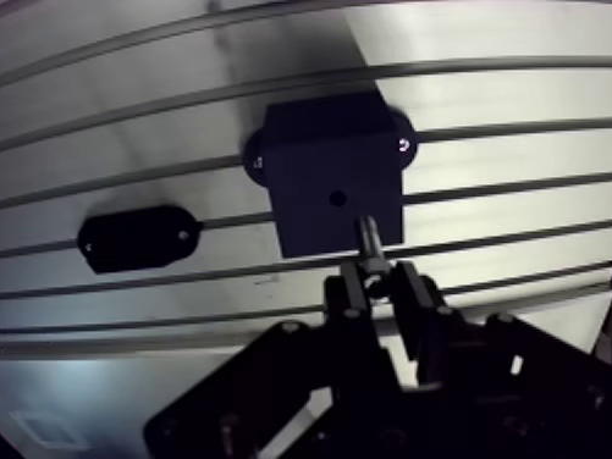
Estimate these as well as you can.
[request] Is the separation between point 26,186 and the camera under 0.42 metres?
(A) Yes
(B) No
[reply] (A)
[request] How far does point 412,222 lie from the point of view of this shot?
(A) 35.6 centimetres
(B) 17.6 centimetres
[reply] (A)
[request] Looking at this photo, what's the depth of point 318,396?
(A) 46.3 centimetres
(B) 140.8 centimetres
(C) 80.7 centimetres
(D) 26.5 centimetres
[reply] (A)
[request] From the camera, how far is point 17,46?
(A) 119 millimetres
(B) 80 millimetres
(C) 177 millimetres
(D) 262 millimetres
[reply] (D)
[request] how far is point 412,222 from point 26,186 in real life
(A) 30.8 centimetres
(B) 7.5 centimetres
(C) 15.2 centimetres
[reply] (A)
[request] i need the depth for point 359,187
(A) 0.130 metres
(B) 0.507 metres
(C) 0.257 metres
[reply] (C)
